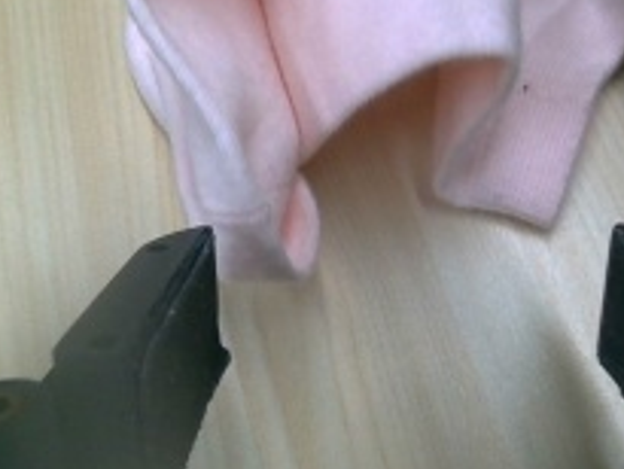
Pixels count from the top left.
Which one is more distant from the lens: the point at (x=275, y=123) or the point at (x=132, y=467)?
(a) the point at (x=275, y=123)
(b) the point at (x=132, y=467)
(a) the point at (x=275, y=123)
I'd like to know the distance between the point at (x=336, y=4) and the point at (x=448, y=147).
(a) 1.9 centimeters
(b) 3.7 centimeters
(b) 3.7 centimeters
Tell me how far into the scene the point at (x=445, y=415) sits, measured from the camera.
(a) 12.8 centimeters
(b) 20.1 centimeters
(a) 12.8 centimeters
